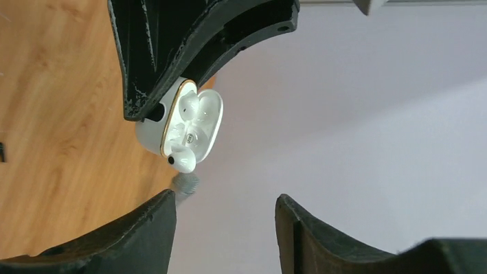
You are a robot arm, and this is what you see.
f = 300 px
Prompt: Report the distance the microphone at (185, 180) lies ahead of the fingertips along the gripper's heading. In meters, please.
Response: About 0.243 meters.

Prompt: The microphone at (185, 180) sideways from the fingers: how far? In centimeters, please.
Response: Something like 8.9 centimeters left.

